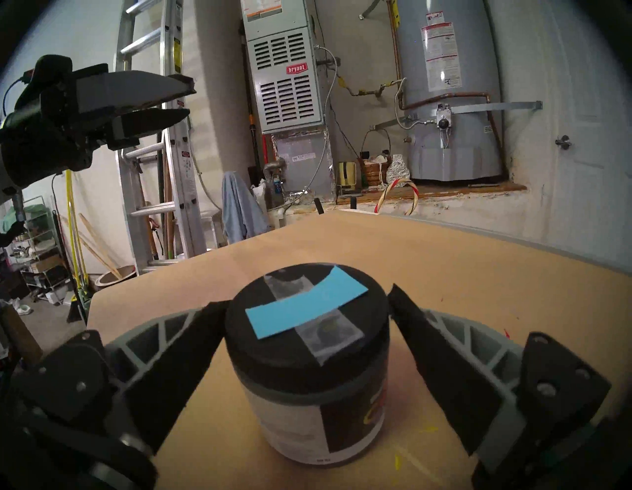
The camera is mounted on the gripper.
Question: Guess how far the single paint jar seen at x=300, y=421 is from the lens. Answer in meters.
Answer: 0.084

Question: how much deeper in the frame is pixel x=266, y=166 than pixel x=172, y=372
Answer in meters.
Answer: 1.444

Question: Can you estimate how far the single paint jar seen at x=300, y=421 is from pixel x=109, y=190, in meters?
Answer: 2.308

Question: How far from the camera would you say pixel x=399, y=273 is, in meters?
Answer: 0.262

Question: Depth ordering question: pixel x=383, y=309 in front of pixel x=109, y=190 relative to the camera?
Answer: Yep.

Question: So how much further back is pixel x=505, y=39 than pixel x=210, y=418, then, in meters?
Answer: 0.921

